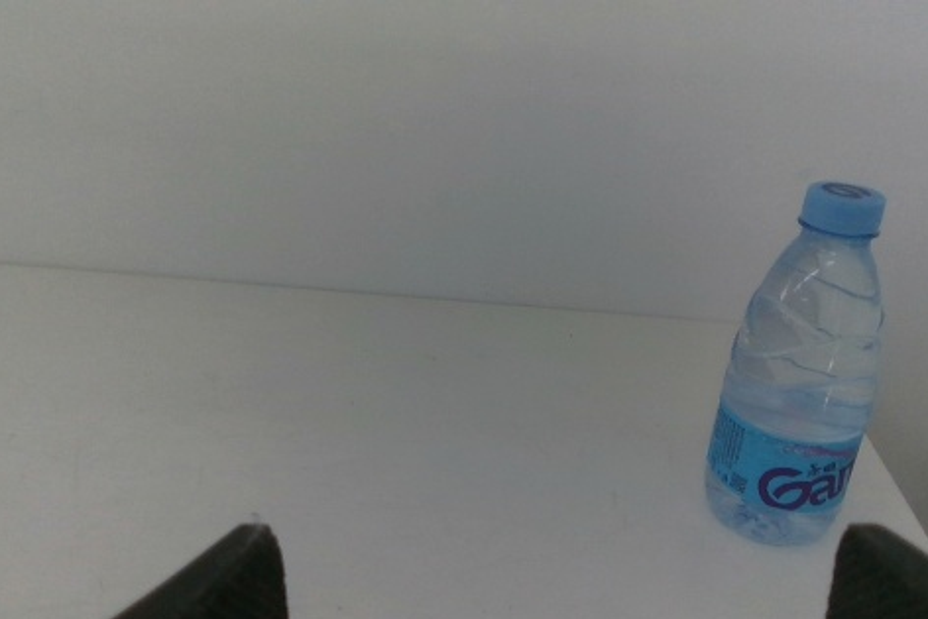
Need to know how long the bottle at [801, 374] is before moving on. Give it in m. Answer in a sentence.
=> Measured along its longest side, the bottle at [801, 374] is about 0.162 m.
